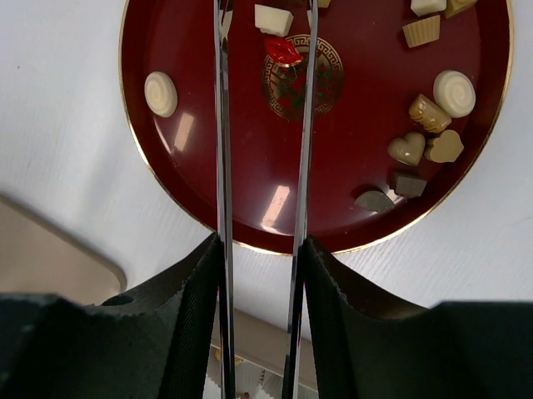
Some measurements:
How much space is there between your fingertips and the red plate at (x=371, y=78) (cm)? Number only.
18.6
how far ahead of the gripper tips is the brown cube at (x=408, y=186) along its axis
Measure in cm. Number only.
9.4
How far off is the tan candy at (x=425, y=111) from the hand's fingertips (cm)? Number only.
17.9
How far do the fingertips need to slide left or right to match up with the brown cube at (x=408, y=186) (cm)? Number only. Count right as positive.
+11.6
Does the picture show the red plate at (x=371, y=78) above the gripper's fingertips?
yes
